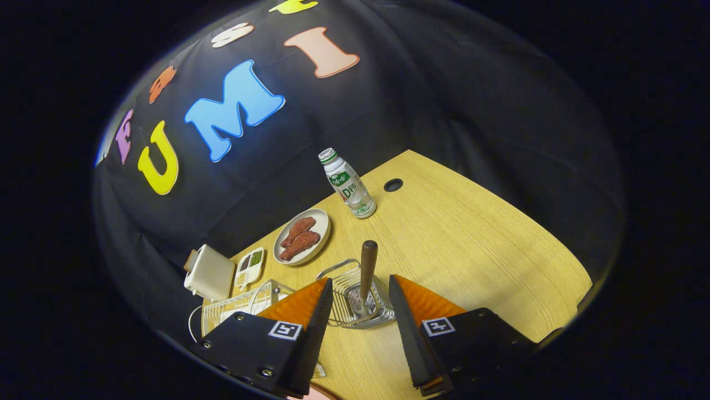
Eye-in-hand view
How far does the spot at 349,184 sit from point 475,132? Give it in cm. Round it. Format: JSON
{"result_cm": 48}

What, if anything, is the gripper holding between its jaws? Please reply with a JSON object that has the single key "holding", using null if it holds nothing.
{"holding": null}

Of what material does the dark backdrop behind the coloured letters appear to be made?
Black fabric

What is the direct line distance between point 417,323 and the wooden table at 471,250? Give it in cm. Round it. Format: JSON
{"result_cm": 23}

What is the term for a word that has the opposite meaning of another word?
A word with the opposite meaning of another is called an antonym.

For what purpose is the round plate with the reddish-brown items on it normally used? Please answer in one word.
Serving

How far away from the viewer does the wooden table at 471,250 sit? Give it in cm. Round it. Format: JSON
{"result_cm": 25}

